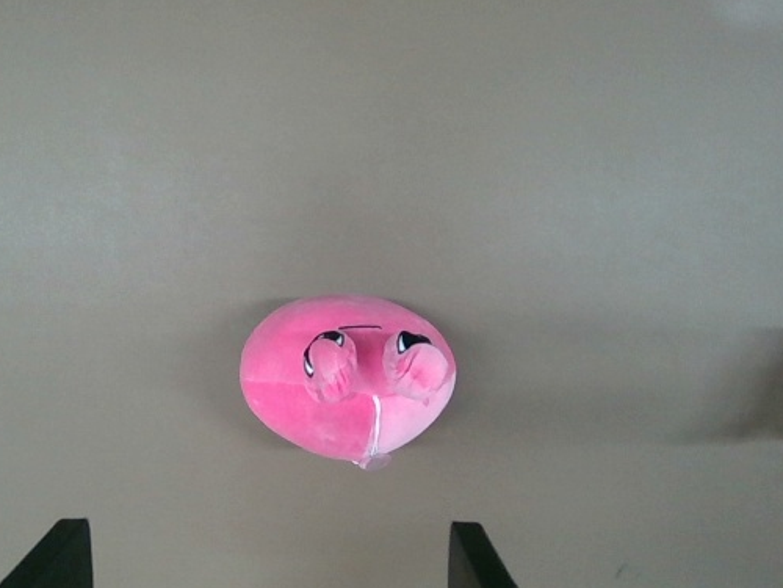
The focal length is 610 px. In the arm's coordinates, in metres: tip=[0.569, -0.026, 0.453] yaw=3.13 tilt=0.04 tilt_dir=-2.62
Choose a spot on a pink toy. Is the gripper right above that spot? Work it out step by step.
Pink toy: at (346, 373)
Where the gripper would land: (283, 376)
Gap right in the picture ≈ 0.046 m
Gap up in the picture ≈ 0.011 m
Picture right, in the arm's axes = (cos(yaw), sin(yaw)) = (cos(3.13), sin(3.13)) = (-1.000, 0.012)
Picture up, in the arm's axes = (-sin(yaw), cos(yaw)) = (-0.012, -1.000)
Move = gap right × picture right + gap up × picture up = 0.046 × (-1.000, 0.012) + 0.011 × (-0.012, -1.000) = (-0.046, -0.010) m
Goal = tip + move = (0.569, -0.026) + (-0.046, -0.010) = (0.523, -0.036) m
Distance to move = √((-0.046)² + (-0.010)²) = 0.047 m
Lined up (within 0.02 m)? 0.047 ≥ 0.02, so no
